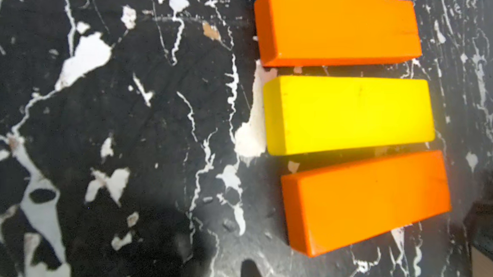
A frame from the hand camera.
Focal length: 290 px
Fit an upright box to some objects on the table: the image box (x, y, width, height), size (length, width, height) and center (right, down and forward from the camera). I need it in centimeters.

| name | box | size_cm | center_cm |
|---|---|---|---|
| yellow block | [264, 76, 171, 79] | [8.5, 2.8, 1.8] | [4.6, -1.1, 13.6] |

